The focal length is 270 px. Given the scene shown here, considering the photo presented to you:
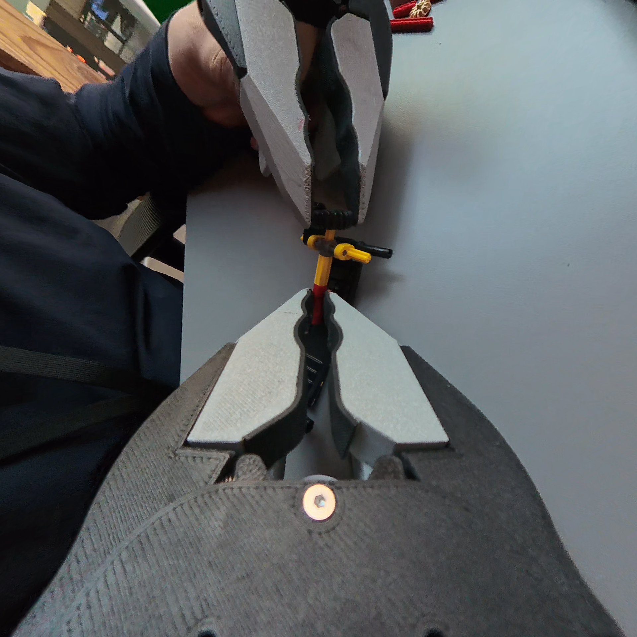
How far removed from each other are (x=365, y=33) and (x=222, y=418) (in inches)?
7.31

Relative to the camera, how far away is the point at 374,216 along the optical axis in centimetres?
15.6

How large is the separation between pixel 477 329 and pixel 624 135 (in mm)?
89

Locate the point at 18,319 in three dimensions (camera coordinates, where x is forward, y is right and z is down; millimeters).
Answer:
(203, -228, 1)

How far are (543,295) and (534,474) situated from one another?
0.215 ft

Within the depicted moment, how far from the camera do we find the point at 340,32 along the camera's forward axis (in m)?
0.13

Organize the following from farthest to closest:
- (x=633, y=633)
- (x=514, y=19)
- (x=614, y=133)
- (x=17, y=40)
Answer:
(x=17, y=40), (x=514, y=19), (x=614, y=133), (x=633, y=633)

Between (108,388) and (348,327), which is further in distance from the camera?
(108,388)

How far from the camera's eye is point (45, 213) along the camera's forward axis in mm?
235

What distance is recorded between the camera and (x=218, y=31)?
0.357 ft

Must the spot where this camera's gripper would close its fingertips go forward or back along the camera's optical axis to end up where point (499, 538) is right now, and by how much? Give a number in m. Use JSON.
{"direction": "back", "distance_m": 0.107}

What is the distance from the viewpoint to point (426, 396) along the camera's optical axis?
0.08 metres

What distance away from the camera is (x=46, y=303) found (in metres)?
0.22

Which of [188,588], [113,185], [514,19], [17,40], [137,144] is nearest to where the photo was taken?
[188,588]

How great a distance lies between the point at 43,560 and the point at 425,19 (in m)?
0.44

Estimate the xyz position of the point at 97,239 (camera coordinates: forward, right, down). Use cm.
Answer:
(27.2, -22.5, -8.0)

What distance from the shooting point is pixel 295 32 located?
0.12 metres

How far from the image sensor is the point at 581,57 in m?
0.12

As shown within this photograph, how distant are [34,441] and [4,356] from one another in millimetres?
63

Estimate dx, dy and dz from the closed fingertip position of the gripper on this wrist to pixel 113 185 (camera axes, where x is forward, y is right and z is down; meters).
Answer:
(0.136, -0.221, -0.129)

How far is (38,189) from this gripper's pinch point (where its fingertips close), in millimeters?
300

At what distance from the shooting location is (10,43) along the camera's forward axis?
53.1cm

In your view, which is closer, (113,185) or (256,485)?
(256,485)

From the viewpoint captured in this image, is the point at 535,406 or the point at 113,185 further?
the point at 113,185

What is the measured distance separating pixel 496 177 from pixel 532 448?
115 millimetres

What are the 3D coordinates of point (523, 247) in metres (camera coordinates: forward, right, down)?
(0.111, 0.085, -0.029)

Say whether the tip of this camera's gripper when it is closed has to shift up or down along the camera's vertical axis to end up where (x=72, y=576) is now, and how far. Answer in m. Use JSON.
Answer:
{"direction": "down", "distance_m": 0.056}
